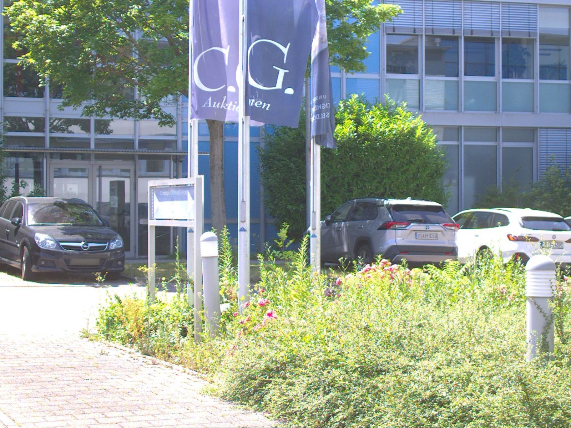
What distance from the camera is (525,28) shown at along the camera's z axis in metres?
35.9

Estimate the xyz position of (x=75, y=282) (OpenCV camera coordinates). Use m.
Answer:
(-3.69, 1.19, 21.44)

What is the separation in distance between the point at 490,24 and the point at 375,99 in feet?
18.8

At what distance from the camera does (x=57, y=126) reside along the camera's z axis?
3154cm

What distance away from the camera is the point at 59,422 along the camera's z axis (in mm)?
8120

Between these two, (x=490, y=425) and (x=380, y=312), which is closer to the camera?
(x=490, y=425)

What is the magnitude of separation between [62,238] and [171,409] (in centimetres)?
1286

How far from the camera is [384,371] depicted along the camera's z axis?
7.32 metres

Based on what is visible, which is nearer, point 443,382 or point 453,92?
point 443,382

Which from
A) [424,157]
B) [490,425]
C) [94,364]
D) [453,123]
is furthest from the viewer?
[453,123]

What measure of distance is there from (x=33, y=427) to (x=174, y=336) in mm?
3964

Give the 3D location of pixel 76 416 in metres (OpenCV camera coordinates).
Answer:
(-1.42, 1.37, 8.29)

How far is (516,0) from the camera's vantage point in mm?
35751

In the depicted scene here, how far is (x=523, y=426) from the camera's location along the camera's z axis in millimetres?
5916

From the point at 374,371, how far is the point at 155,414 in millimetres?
1713

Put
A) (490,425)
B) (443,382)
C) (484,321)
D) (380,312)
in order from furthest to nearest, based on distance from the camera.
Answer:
(380,312), (484,321), (443,382), (490,425)

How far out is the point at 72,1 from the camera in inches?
964

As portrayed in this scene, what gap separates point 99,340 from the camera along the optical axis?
13.0 meters

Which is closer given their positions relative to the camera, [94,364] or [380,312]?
[380,312]

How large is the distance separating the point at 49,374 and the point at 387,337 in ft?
11.9

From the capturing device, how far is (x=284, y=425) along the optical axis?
8.09 metres

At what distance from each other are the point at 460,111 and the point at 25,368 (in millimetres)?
26283

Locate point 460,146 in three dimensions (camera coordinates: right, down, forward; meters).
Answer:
(5.10, -1.94, 35.68)
